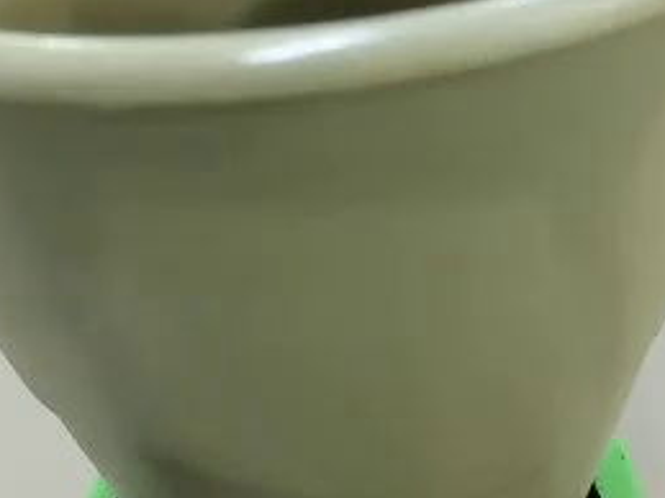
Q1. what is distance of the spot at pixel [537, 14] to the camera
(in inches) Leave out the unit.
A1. 2.1

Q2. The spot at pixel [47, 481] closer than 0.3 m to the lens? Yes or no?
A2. yes

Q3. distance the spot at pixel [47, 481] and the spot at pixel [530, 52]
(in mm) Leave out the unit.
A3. 187

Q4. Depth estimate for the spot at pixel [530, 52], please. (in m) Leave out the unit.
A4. 0.053

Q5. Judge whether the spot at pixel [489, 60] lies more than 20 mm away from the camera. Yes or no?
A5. yes

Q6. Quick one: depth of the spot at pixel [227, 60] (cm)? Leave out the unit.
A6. 5.3

